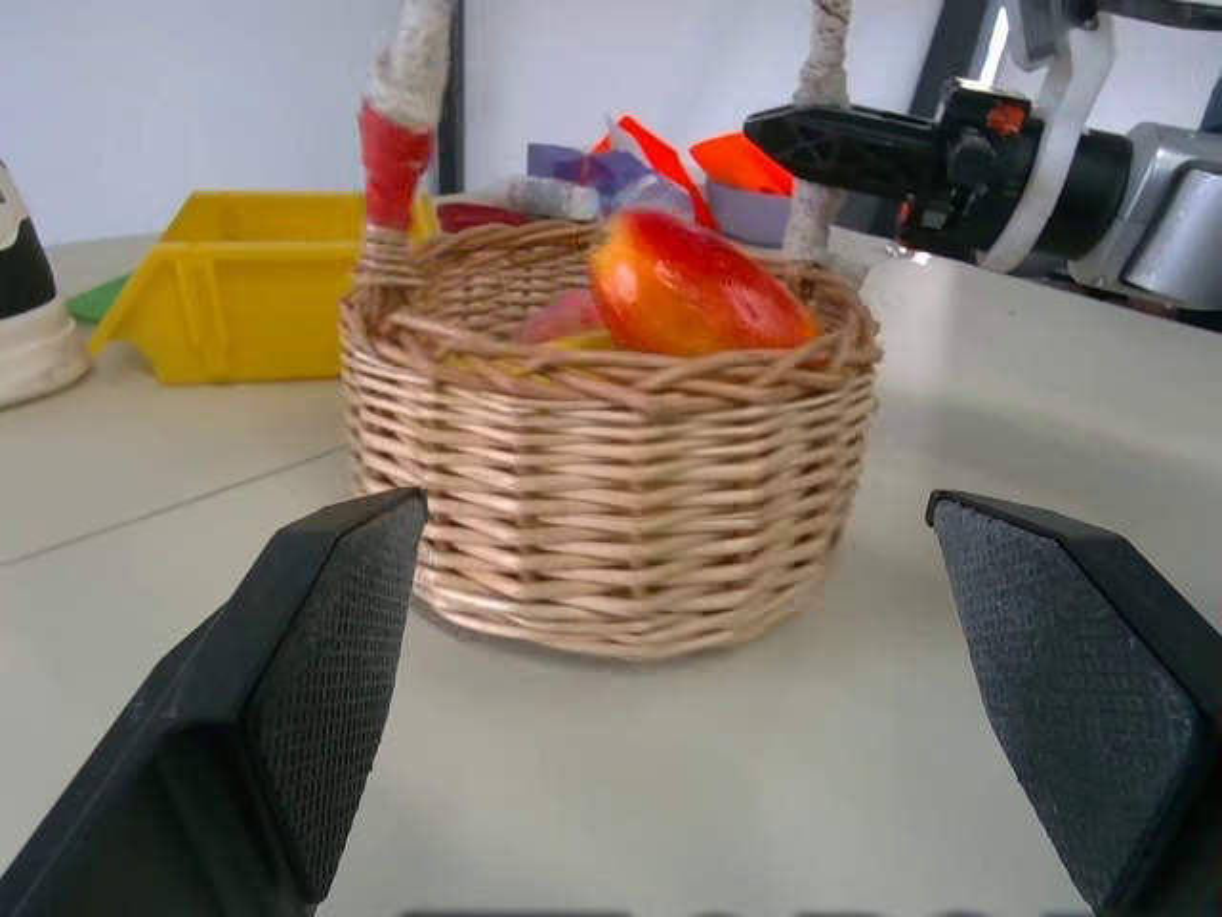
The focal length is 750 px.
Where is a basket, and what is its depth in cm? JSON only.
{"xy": [634, 505], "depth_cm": 21.3}
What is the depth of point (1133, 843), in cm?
6.4
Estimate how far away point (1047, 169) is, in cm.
26.7
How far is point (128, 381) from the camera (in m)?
0.40
